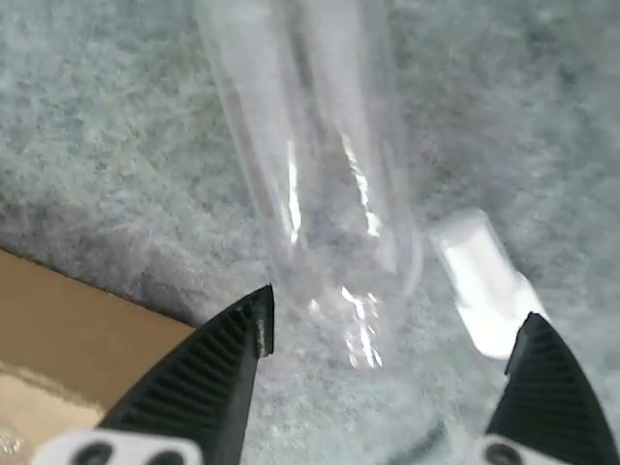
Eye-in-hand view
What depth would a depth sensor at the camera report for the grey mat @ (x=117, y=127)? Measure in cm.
15.2
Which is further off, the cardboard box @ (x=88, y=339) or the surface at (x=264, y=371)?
surface at (x=264, y=371)
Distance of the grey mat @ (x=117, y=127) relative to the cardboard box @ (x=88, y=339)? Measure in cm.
7.4
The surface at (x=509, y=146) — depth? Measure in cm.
13.5
